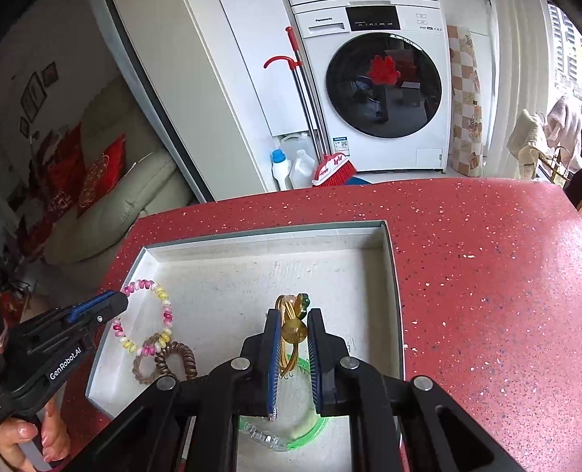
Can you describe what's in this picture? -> A black gripper reaches over a shallow white tray holding a beaded bracelet, spiral hair ties and other small items on a speckled red surface, with a washing machine and cleaning supplies in the background.
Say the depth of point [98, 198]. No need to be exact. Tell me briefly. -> 94 cm from the camera.
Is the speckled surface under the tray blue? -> No, the speckled surface under the tray is red.
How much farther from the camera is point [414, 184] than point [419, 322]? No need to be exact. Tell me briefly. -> 11 cm farther.
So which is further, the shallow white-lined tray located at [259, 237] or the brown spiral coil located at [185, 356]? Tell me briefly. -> I think the shallow white-lined tray.
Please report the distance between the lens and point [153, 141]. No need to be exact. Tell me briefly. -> Close to 104 cm.
